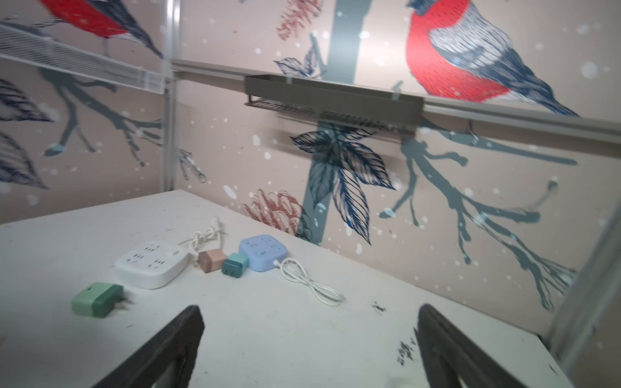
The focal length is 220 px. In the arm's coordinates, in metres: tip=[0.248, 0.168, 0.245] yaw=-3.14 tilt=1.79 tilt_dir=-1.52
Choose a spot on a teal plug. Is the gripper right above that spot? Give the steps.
Teal plug: at (236, 264)
Spot straight below the gripper: below the image
Error right in the image ≈ -0.108 m
Error up in the image ≈ 0.329 m
Image right, in the arm's axes = (cos(yaw), sin(yaw)) = (cos(-3.14), sin(-3.14)) = (-1.000, -0.002)
Image up, in the arm's axes = (-sin(yaw), cos(yaw)) = (0.002, -1.000)
Move = error right × image right + error up × image up = -0.108 × (-1.000, -0.002) + 0.329 × (0.002, -1.000) = (0.109, -0.329) m
New position = tip + move = (0.248, 0.168) + (0.109, -0.329) = (0.357, -0.161) m
Length of the move = √(0.109² + (-0.329)²) = 0.347 m
Lined up (within 0.02 m)? 0.347 ≥ 0.02, so no
